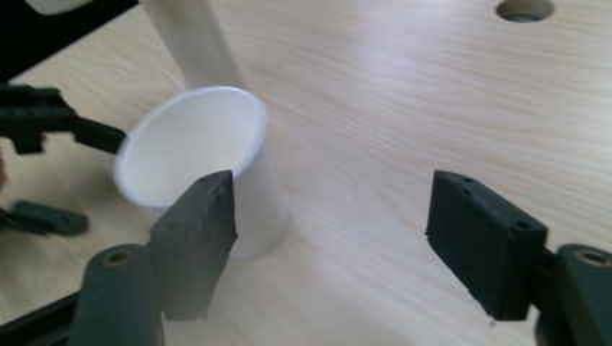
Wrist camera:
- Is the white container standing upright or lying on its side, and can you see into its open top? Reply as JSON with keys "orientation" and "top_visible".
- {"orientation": "upright", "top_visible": true}
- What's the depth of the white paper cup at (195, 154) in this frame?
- around 0.181 metres
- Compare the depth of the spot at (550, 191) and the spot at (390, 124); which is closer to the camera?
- the spot at (550, 191)
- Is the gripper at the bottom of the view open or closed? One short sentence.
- The gripper is open.
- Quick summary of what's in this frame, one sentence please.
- A dark two-jaw gripper is over a light wood-grain surface with a white cup near its left jaw, and part of another dark gripper-like tool shows at the left edge.
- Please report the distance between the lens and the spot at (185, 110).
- around 0.182 metres
